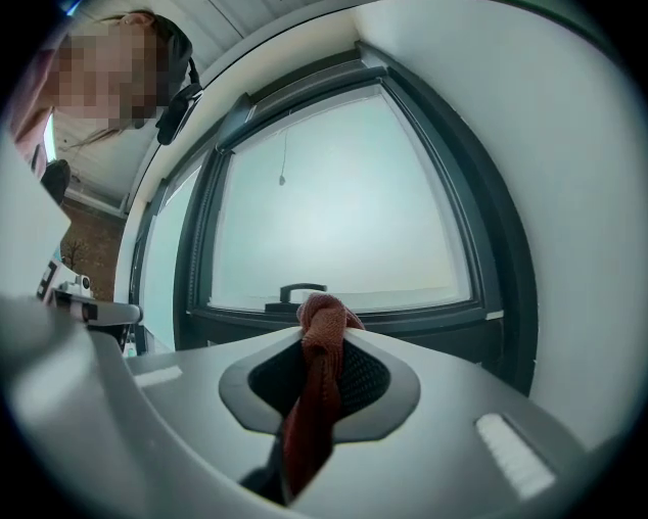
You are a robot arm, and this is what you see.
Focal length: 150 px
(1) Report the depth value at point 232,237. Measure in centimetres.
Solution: Approx. 52.0 cm
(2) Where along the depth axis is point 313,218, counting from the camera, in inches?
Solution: Approx. 15.9 in
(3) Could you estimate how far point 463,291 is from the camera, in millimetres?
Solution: Approx. 241 mm
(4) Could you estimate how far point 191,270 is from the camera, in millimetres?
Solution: Approx. 463 mm
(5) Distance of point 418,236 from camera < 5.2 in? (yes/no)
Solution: No
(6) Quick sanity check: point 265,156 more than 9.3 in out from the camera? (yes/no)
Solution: Yes
